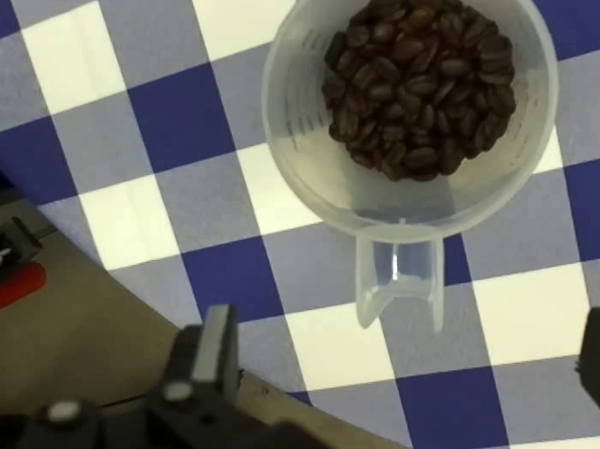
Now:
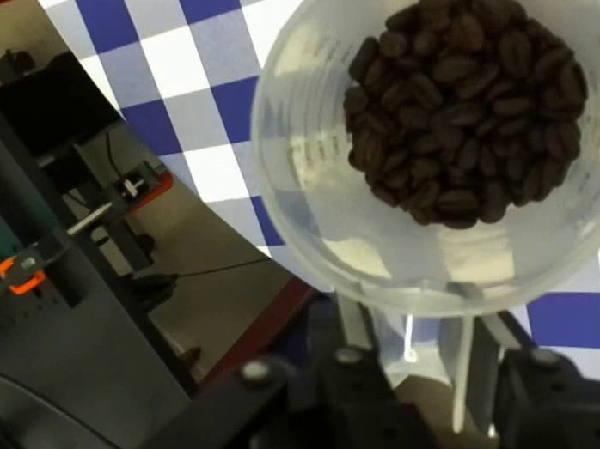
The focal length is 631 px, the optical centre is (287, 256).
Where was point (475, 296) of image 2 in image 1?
moved
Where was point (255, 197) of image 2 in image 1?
[190, 254]
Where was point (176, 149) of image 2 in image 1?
[67, 191]
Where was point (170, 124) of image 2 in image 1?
[61, 153]
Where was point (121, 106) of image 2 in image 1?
out of view
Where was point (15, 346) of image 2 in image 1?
out of view
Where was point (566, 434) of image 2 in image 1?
on the gripper
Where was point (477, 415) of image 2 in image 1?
on the gripper
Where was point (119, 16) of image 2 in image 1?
out of view
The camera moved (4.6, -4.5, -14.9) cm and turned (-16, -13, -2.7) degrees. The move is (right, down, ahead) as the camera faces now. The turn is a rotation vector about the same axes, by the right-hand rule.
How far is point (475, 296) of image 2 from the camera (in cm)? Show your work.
In image 1: it moved, so can't triangulate
Depth ≈ 15.6 cm
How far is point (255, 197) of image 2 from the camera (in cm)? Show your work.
In image 1: (190, 254)
Lens distortion: small
Without the rotation = (190, 254) rotated by (16, 13, 2.7) degrees = (338, 72)
Shift in y = 72 - 197 = -125 px
Pixels from centre = 72 - 256 = -184 px
Depth = (focal length × move down - pixels from centre × move ahead) / shift = (631 × (-4.5) - (-184) × (-14.9)) / (-125) = (-2839.5 - 2741.6) / (-125) = -5581.1 / (-125) = 44.6 cm
